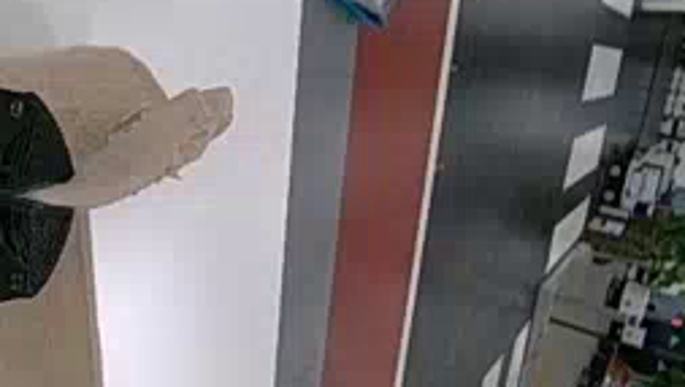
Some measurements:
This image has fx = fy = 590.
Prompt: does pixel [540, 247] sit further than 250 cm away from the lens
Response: Yes.

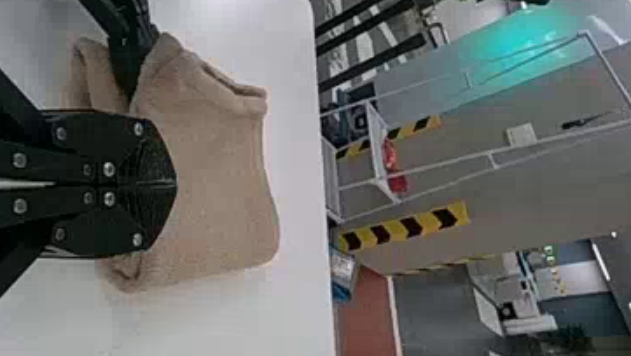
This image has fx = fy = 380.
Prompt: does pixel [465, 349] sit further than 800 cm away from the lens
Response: No.

